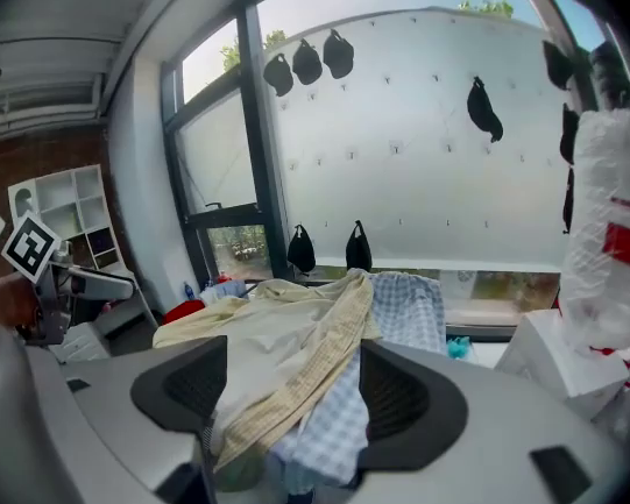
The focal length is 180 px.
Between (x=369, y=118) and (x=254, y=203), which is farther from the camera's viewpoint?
(x=254, y=203)

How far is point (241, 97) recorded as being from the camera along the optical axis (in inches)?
28.54

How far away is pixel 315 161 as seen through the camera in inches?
32.09

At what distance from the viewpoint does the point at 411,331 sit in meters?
0.305

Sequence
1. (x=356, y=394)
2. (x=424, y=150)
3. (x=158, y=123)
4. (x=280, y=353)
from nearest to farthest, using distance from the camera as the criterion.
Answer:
(x=356, y=394) < (x=280, y=353) < (x=424, y=150) < (x=158, y=123)

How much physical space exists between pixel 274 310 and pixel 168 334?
319mm

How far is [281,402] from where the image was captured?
0.196 metres

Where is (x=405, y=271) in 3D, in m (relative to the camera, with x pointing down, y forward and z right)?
(0.095, 0.839, 0.452)

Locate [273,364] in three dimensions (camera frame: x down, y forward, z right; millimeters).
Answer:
(202, 273, -70)

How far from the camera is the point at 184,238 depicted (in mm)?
1263

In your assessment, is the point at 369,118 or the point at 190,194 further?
the point at 190,194

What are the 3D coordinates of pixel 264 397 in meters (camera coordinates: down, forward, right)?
(0.215, 0.206, -0.068)

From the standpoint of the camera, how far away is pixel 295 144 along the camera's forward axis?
81.6 cm

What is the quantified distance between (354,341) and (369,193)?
0.674m

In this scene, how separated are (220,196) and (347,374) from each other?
121.7 centimetres

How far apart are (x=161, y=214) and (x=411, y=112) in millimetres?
1694

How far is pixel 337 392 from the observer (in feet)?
0.683

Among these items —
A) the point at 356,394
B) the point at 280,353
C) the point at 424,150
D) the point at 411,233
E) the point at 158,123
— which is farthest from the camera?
the point at 158,123

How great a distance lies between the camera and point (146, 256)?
1.252m

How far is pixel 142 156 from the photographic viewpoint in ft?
2.808

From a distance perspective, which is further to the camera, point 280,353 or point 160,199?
point 160,199

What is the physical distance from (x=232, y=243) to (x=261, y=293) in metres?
0.822

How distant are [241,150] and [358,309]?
1.027m
